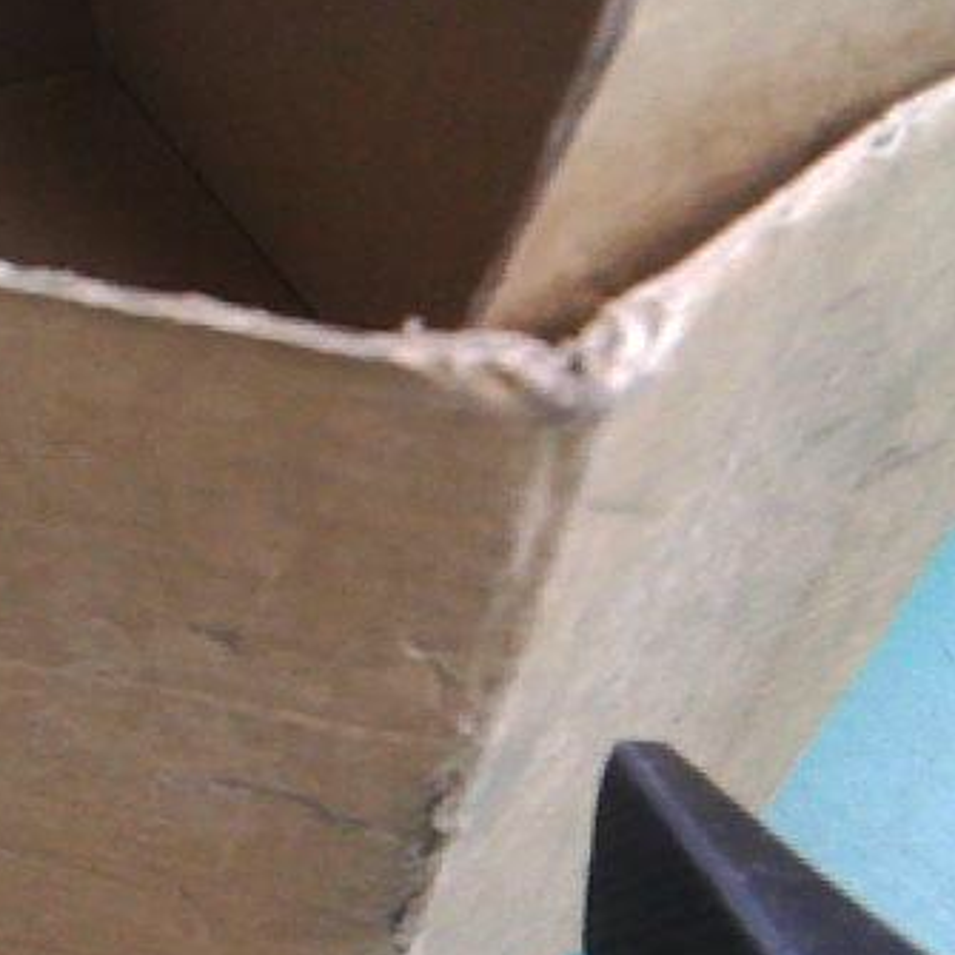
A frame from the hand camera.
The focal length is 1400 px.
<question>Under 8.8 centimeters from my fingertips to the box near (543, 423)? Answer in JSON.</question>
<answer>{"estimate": true}</answer>
